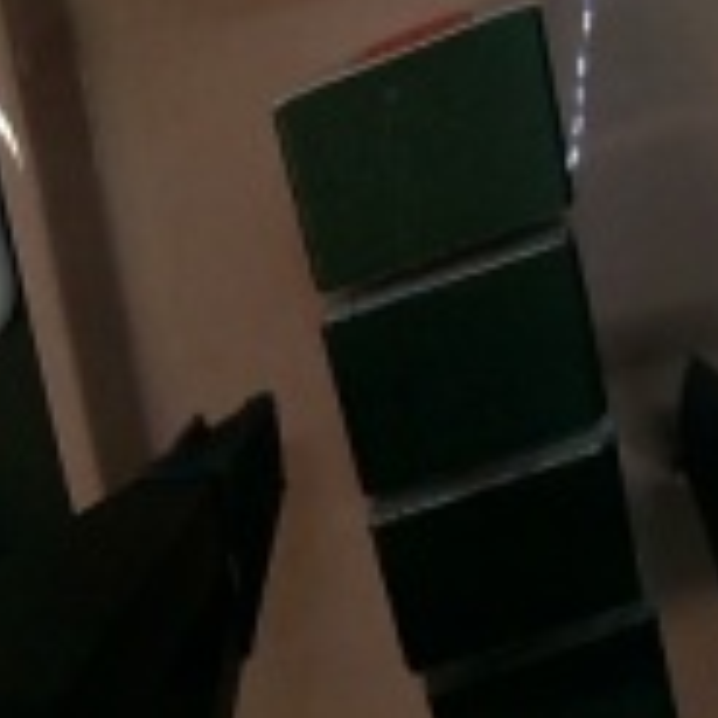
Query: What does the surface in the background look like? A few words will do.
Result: Plain, dimly lit, beige-brown surface
Query: am i right that pixel (148,458) is further from camera than pixel (475,230)
Result: Yes
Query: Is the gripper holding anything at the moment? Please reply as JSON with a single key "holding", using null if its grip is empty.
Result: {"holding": null}
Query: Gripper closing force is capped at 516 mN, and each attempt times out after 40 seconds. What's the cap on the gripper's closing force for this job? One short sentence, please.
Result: The gripper's closing force is capped at 516 mN.
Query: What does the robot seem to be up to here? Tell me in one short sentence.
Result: It seems to be lining up its open jaws around a row of dark green blocks.
Query: How much depth separates pixel (429,574) from pixel (125,288) in cm?
Result: 4.4 cm
Query: Work out how far the spot seen at (464,394) is from the camera's viewpoint. (Unit: cm)
Result: 12.5 cm
